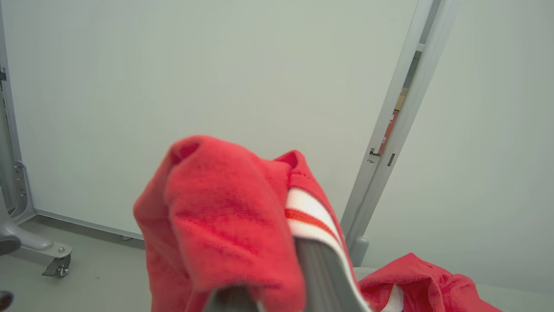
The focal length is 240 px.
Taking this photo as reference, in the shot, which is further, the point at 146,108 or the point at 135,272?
the point at 135,272

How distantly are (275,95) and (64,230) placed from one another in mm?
845

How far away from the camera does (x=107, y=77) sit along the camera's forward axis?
22.55 inches

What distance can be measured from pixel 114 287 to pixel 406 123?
0.887 m

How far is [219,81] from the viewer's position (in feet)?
1.861

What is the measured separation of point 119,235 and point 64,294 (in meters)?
0.244

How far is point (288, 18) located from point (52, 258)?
90.1cm

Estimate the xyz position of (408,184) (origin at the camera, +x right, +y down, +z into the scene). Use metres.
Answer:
(0.351, 0.077, 0.632)

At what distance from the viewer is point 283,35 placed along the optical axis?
529mm

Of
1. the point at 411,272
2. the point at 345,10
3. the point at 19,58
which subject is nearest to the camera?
the point at 411,272

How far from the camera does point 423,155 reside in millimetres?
605

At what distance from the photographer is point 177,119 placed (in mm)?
600

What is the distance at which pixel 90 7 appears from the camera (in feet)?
1.705

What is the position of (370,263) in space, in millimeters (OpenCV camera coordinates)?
(286, 329, 716)

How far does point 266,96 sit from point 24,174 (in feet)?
2.509

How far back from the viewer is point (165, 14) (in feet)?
1.708

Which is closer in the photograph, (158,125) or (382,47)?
(382,47)

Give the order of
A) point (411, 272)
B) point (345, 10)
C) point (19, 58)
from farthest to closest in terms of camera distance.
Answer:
point (19, 58) → point (345, 10) → point (411, 272)

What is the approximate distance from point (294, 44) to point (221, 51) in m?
0.168

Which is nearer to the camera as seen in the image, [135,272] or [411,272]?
[411,272]

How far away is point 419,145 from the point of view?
0.599 meters

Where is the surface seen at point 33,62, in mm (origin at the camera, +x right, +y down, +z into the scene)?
(-618, -238, 565)

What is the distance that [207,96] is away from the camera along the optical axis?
579 mm
